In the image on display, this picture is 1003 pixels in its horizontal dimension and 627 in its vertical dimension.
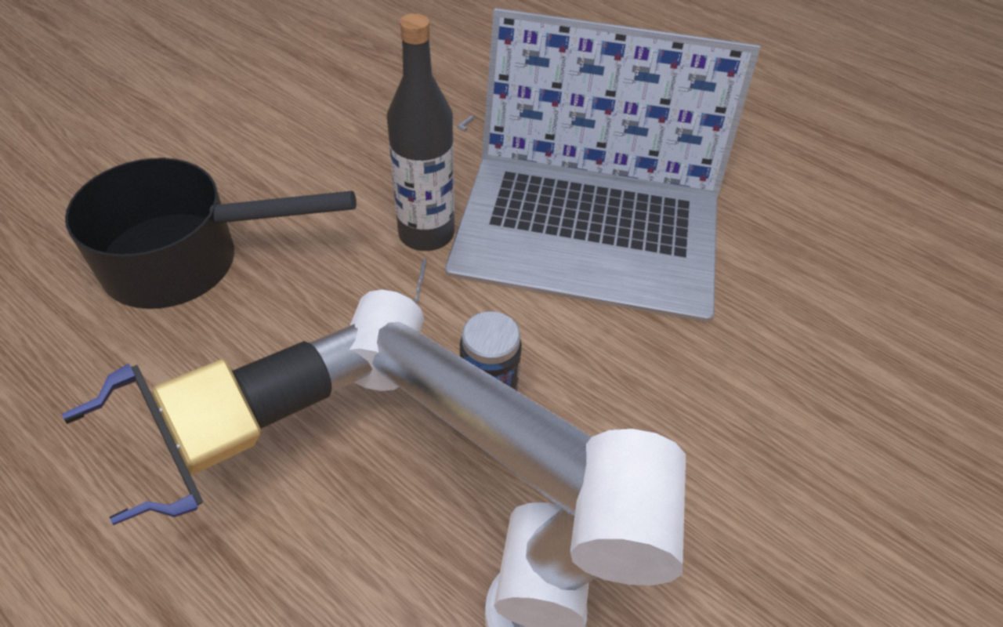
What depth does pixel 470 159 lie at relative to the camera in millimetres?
1096

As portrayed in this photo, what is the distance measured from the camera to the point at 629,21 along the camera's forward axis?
136.1 centimetres

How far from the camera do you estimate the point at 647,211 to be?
102.2 cm

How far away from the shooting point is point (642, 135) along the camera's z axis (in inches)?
40.00

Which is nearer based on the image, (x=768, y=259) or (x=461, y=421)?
(x=461, y=421)

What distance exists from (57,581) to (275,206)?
43.9 cm

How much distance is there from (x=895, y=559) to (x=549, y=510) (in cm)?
39.5

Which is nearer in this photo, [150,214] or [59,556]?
[59,556]

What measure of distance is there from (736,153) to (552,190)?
309 mm

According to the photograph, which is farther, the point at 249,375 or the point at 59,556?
the point at 59,556

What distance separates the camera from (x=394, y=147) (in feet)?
2.822

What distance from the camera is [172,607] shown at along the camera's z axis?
678 mm

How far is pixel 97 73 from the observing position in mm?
1197

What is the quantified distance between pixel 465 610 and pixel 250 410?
10.60 inches

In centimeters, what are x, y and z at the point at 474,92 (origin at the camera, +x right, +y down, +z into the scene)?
(-4.4, -35.7, 120.2)

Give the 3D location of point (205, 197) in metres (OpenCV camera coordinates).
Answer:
(-0.381, -0.150, 0.956)

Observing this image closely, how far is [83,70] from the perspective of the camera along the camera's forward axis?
3.939ft

